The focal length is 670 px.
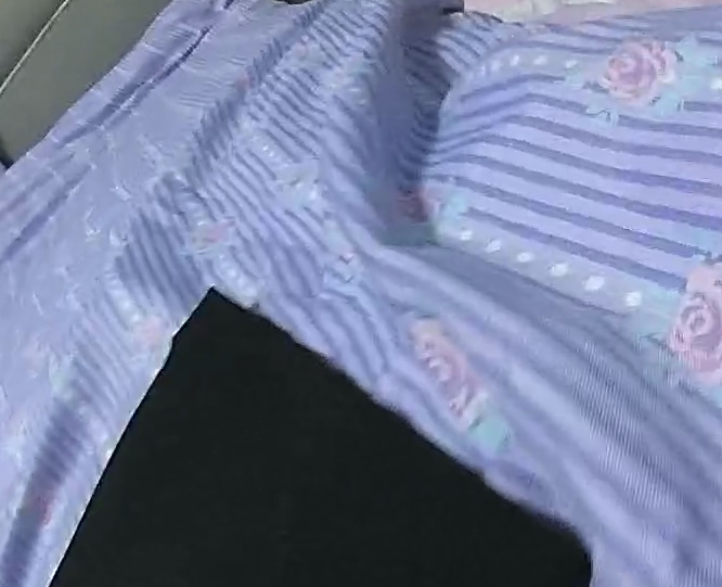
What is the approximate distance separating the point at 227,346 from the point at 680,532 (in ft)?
0.499

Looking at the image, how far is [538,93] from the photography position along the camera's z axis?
0.145 meters

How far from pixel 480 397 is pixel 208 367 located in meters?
0.111

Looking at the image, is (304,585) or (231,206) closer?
(304,585)

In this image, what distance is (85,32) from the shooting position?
1.242 meters

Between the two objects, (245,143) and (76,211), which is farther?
(76,211)

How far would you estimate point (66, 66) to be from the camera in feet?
4.076

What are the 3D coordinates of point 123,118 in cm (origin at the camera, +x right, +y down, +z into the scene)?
(-37.1, -29.2, 98.4)

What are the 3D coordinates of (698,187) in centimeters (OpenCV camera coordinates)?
(5.7, -2.1, 10.5)

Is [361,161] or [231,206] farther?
[231,206]

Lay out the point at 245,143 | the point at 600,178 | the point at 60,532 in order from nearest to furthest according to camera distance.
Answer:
the point at 600,178 < the point at 60,532 < the point at 245,143

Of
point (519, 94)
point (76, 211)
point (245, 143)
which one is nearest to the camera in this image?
point (519, 94)

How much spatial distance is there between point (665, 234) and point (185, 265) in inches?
8.38

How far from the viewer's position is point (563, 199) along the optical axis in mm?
131

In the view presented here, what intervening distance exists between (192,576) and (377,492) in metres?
0.063

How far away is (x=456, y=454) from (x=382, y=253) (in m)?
0.066

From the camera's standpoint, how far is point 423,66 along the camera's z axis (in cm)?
24.0

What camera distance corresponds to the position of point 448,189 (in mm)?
162

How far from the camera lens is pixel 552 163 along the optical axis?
0.446 feet

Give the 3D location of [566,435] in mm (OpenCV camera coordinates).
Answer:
(34, 23, 104)

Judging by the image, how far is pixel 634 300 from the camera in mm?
109

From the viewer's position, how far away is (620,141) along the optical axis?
0.123 metres

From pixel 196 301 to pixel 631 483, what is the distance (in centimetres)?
19.4
